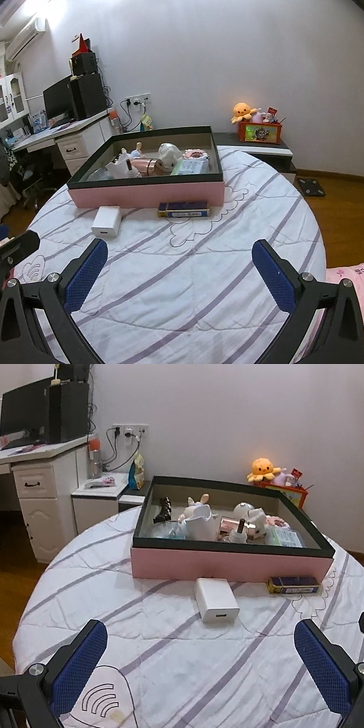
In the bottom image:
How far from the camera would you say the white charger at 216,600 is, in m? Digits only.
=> 0.238
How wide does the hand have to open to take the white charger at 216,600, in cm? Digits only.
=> 4.3
